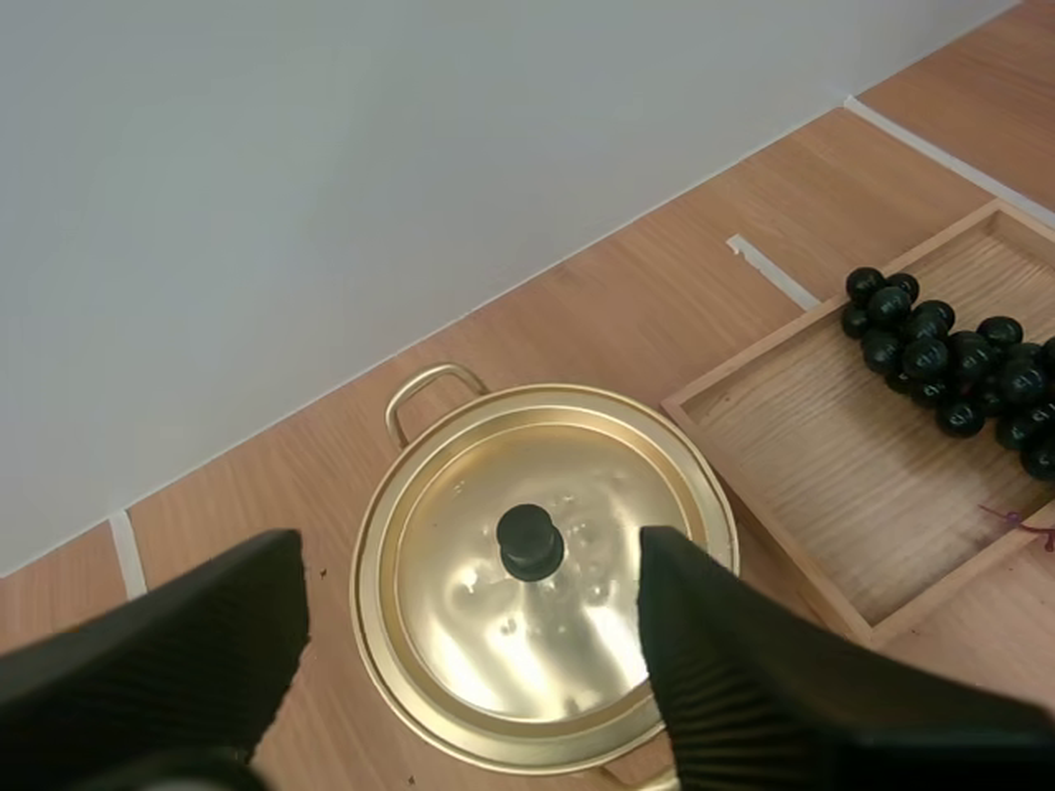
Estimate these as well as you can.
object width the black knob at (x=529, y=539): 24 millimetres
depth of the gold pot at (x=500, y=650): 263 millimetres
